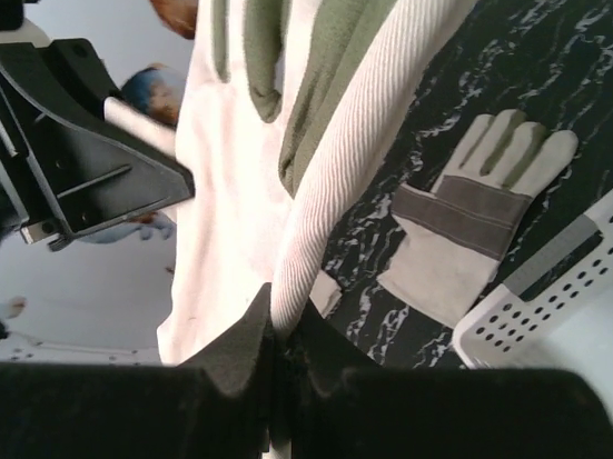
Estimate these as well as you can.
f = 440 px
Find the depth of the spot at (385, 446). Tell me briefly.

3.0 cm.

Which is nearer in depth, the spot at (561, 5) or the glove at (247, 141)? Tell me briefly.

Should be the glove at (247, 141).

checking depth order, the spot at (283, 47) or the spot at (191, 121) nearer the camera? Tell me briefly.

The spot at (283, 47) is nearer.

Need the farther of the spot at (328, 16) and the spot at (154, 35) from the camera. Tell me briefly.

The spot at (154, 35) sits farther back.

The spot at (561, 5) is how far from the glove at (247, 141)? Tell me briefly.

~60.8 cm

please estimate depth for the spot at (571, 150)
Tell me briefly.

Looks like 45.5 cm.

